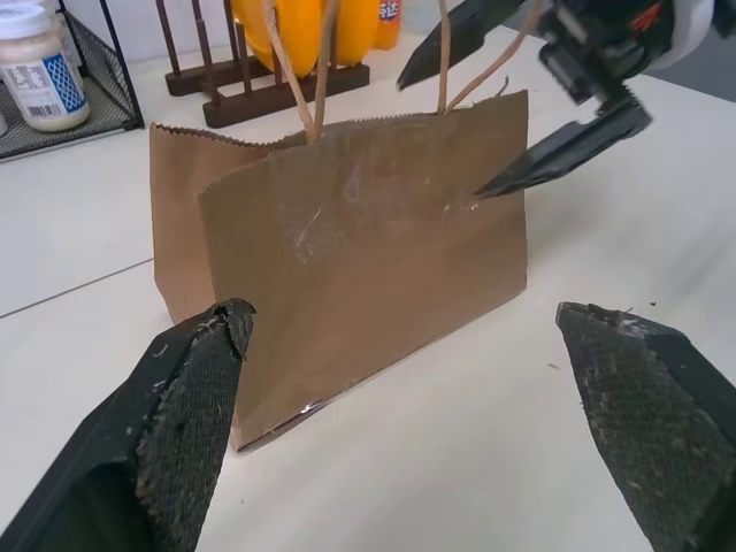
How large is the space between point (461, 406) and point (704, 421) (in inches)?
7.73

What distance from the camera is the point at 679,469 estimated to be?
65mm

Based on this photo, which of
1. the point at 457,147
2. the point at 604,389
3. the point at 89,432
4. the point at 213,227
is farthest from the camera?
the point at 457,147

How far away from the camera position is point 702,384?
65 millimetres

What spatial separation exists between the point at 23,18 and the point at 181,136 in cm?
40.2

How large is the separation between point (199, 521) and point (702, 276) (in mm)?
376

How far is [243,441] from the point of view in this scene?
22.8 centimetres

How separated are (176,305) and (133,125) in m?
0.34

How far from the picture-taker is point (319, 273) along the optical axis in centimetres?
21.6

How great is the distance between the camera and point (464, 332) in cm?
28.8

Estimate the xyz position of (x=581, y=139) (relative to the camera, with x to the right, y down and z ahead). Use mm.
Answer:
(103, -67, 218)

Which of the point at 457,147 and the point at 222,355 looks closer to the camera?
the point at 222,355

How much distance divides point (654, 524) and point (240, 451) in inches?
7.85

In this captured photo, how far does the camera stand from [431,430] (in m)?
0.24

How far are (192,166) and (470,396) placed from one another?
18.6cm

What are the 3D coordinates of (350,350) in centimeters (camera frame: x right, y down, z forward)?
(-1.0, 4.0, 24.8)

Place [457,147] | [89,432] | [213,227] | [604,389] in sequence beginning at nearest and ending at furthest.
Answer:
[89,432] < [604,389] < [213,227] < [457,147]

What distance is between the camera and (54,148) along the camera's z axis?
45.6 cm

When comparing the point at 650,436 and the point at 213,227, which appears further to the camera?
the point at 213,227

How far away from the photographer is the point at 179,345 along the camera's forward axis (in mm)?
74

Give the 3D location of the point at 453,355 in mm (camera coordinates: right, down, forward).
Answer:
(52, 48, 275)

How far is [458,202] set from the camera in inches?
9.84

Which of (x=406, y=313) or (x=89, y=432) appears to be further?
(x=406, y=313)
